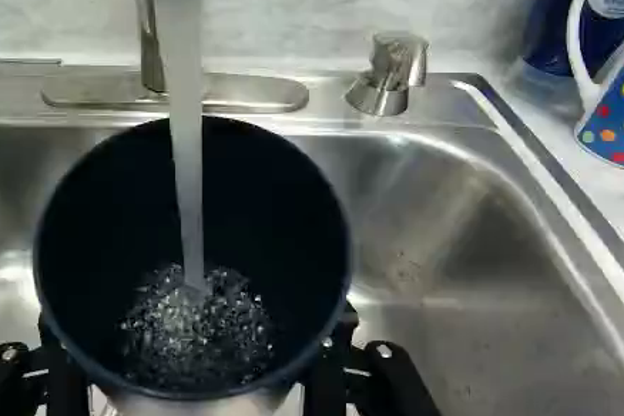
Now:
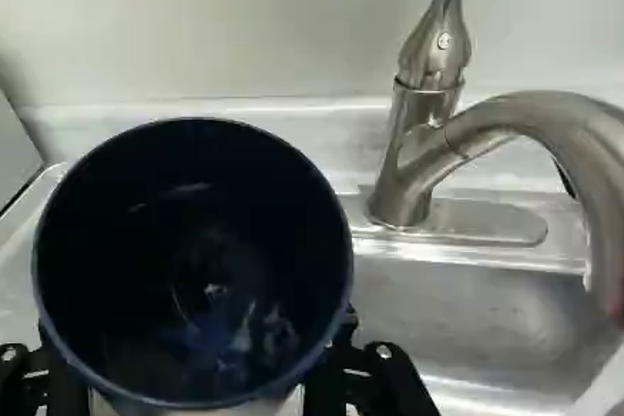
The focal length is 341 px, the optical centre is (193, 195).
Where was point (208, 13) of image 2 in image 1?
out of view
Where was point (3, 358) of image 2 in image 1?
on the gripper
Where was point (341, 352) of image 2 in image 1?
on the gripper
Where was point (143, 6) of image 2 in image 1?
out of view
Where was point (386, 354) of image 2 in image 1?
on the gripper
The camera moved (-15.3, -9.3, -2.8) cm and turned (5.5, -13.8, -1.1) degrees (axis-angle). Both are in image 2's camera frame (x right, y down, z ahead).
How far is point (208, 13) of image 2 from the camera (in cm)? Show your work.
In image 1: out of view, so can't triangulate
Estimated depth ≈ 38.1 cm
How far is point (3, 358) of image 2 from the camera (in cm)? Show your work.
In image 1: it moves with the camera, so can't triangulate
Estimated depth ≈ 11.8 cm
